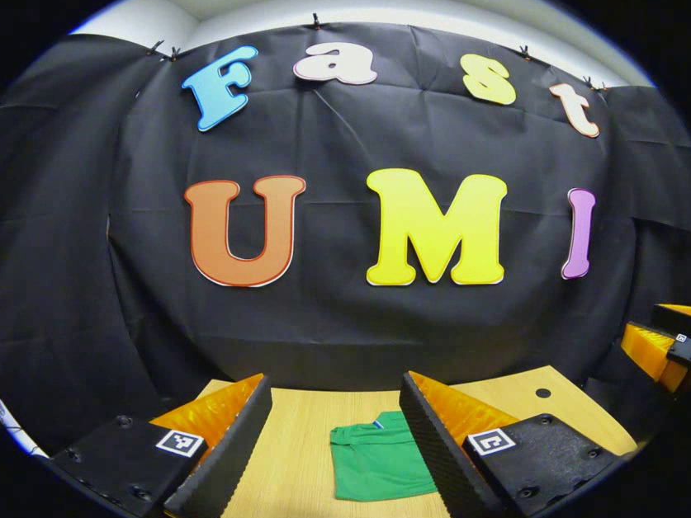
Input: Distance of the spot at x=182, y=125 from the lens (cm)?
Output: Roughly 53.9 centimeters.
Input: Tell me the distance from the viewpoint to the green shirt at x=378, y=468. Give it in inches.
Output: Close to 13.2 inches.
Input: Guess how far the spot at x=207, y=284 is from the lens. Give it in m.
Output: It's roughly 0.579 meters from the lens.
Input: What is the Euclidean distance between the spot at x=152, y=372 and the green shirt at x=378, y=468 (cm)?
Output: They're about 70.6 centimeters apart.
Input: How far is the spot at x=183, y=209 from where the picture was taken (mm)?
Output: Around 573 millimeters.
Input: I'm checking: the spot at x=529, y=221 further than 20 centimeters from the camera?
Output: Yes.
